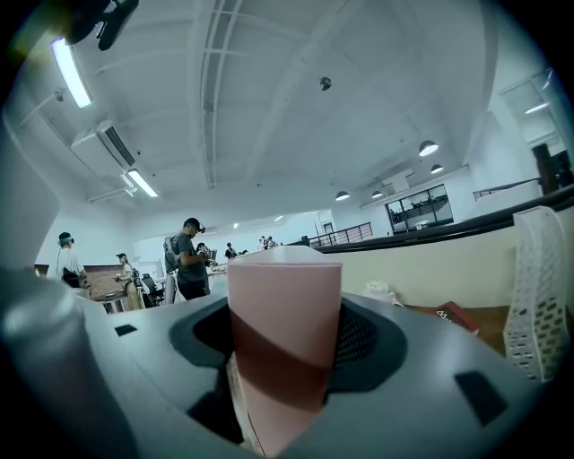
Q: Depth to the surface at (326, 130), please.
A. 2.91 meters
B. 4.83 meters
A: A. 2.91 meters
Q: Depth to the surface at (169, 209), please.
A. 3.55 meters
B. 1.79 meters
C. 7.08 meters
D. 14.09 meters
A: A. 3.55 meters
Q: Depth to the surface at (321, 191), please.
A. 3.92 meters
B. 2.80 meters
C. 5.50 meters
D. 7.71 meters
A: C. 5.50 meters
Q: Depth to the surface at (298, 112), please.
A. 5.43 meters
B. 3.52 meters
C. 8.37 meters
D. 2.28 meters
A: D. 2.28 meters
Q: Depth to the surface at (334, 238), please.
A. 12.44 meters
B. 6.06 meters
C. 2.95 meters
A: B. 6.06 meters
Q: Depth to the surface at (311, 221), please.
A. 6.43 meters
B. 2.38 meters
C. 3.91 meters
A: A. 6.43 meters
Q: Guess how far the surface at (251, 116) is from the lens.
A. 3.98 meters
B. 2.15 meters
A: B. 2.15 meters
